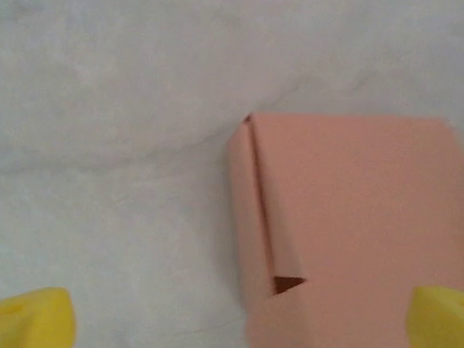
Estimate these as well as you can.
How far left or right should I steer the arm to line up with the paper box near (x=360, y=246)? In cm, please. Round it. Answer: Right 6 centimetres
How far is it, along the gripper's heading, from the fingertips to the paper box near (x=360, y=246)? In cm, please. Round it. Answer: About 9 centimetres
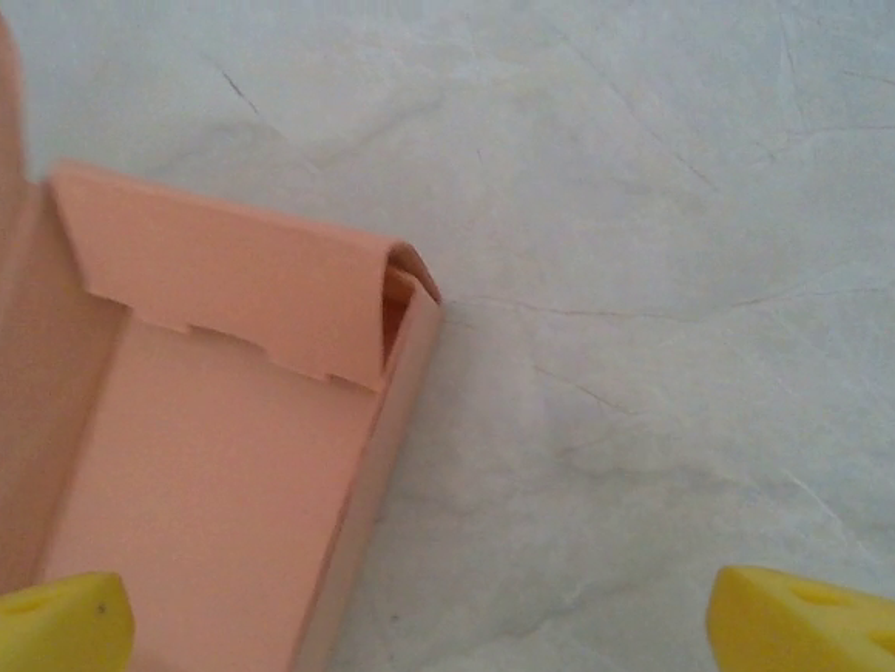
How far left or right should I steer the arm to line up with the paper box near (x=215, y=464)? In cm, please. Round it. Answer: Left 6 centimetres
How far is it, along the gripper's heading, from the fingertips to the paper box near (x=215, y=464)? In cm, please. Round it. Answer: About 8 centimetres
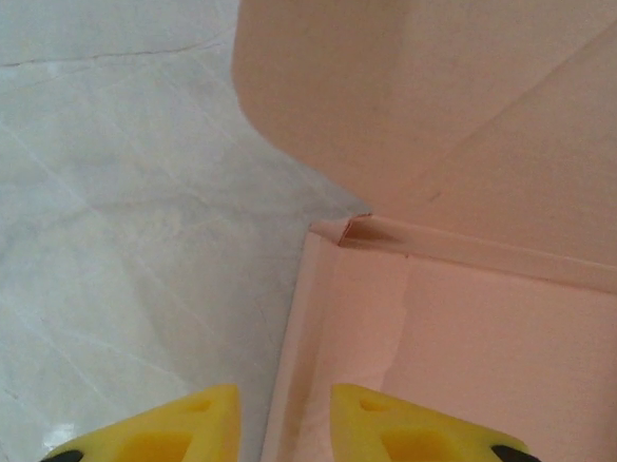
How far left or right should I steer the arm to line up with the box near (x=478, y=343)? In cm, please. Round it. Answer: Right 7 centimetres
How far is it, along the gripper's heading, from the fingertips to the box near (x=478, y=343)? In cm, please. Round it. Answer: About 5 centimetres
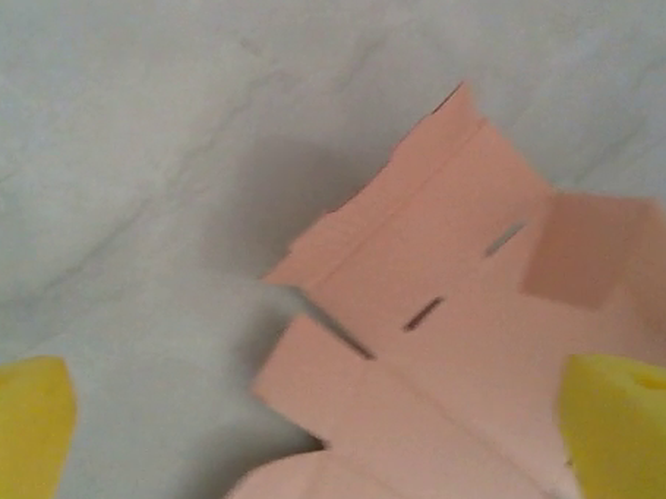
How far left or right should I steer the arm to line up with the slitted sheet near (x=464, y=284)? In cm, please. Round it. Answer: Right 6 centimetres
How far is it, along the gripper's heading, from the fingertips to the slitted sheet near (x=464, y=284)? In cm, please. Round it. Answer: About 12 centimetres
